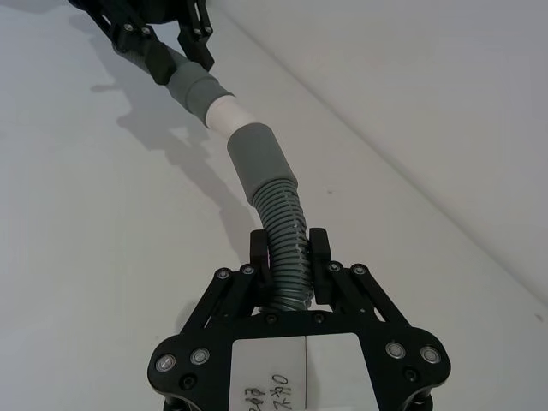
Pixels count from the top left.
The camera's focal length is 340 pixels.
(1) Is the point at (179, 311) nearer than 0.5 m to the camera or not? (yes/no)
Solution: yes
(2) Is the point at (107, 71) nearer than 0.28 m to the camera or not? (yes/no)
Solution: no
(3) Is the point at (173, 288) nearer than 0.49 m to the camera or not? (yes/no)
Solution: yes
(4) Is the point at (303, 86) nearer than 0.3 m to the camera or not? (yes/no)
Solution: no
(5) Is the point at (388, 342) nearer than 0.052 m to the camera or not? (yes/no)
Solution: no
(6) Is the point at (426, 37) nearer than 0.6 m to the camera or not? (yes/no)
Solution: yes
